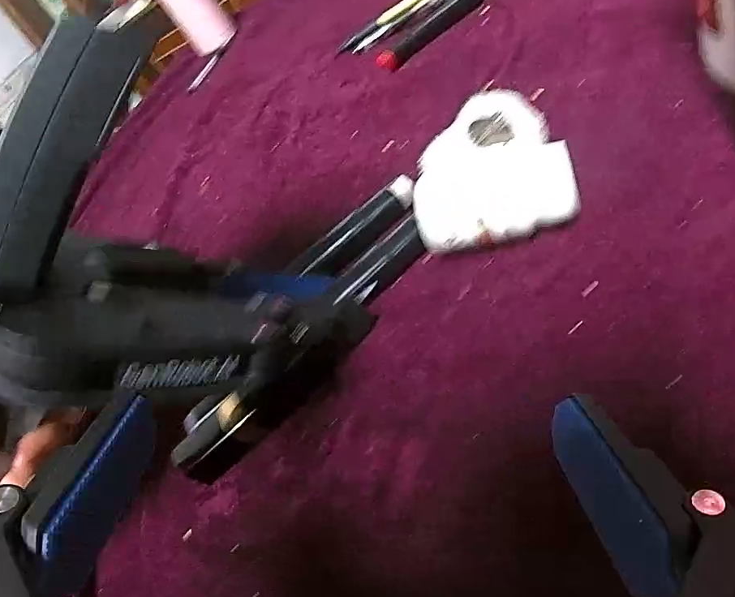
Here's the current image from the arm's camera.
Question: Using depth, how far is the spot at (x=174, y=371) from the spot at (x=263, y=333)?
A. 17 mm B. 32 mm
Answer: B

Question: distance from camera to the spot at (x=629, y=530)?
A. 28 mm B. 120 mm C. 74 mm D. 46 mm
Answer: C

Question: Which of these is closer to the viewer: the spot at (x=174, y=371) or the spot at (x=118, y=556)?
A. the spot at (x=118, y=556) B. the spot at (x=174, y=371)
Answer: B

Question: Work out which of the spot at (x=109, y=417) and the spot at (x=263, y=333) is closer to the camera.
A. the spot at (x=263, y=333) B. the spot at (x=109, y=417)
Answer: B

